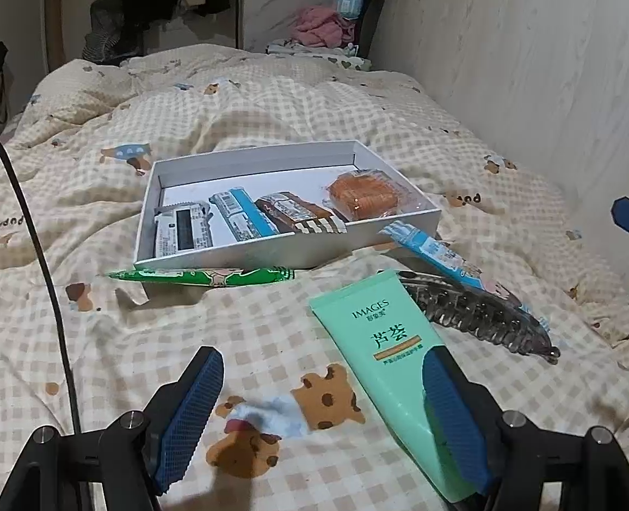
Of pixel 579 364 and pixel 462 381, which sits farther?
pixel 579 364

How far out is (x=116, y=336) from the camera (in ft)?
0.587

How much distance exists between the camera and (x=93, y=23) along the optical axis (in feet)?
5.286

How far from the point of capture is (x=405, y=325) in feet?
0.511

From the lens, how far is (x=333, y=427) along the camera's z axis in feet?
0.443

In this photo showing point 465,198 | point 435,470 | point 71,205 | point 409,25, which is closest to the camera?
point 435,470

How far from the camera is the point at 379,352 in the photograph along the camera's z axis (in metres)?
0.147

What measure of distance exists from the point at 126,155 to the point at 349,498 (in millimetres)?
413

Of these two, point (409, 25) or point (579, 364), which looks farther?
point (409, 25)

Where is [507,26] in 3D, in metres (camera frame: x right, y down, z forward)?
(0.500, -0.607, 0.613)

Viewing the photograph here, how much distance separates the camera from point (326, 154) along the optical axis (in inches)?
16.58

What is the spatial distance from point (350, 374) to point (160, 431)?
98mm

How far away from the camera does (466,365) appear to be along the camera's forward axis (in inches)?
6.01

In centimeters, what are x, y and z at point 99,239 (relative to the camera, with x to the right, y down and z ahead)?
(-20.0, -1.7, 26.5)

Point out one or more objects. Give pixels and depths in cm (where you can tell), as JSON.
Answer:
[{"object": "green tube", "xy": [378, 340], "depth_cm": 15.2}, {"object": "green stick packet", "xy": [205, 275], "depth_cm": 20.8}, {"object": "dark hair clip", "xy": [471, 314], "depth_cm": 17.8}, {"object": "bed", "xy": [30, 329]}, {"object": "white box", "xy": [287, 156], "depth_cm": 40.7}]

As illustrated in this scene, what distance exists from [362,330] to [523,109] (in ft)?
2.609

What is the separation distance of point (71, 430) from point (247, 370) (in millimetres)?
110

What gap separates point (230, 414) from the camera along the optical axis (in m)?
0.138
